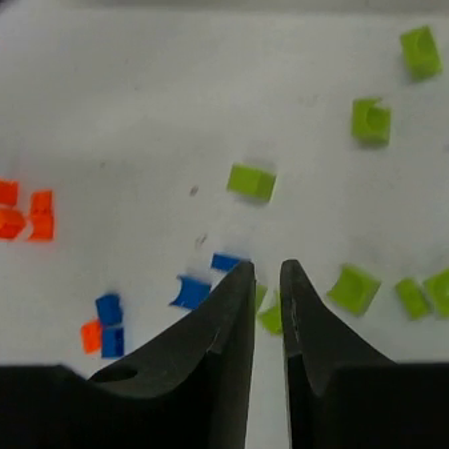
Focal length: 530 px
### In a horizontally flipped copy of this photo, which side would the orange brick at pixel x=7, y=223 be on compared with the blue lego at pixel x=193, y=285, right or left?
Right

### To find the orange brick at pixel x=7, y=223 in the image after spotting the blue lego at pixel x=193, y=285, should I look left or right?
Left

